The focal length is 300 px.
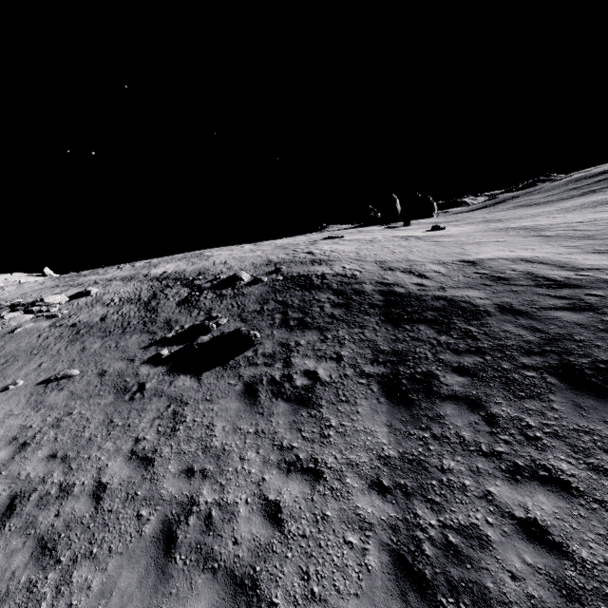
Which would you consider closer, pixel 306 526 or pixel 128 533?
pixel 306 526

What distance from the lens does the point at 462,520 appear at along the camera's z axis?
4.80 metres

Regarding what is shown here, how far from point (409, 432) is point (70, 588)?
21.8 ft

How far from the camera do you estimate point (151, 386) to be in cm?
1033

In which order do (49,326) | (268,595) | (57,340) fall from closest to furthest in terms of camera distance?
1. (268,595)
2. (57,340)
3. (49,326)

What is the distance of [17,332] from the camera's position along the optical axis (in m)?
15.8

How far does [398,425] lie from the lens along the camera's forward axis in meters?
6.96

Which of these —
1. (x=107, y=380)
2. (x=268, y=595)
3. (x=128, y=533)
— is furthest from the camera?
(x=107, y=380)

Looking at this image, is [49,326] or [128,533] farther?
[49,326]

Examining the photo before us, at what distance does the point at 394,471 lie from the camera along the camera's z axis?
5.89m

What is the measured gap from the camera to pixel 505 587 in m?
3.94

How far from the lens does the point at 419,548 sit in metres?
4.59

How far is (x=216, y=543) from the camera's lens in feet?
17.1

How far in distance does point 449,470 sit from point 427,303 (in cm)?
791

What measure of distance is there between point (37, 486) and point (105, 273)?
1193 inches

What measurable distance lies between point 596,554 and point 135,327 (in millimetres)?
16684

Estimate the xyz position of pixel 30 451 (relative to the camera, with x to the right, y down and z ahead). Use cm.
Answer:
(-738, 399, 821)

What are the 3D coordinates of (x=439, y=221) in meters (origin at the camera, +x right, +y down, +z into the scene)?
(28.24, -17.14, 63.41)

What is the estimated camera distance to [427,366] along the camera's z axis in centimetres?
869

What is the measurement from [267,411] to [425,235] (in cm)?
2898

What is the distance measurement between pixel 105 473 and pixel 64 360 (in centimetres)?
800

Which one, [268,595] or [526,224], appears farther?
[526,224]

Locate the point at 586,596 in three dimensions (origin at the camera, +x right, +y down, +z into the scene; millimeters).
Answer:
(3426, 3542, 3686)
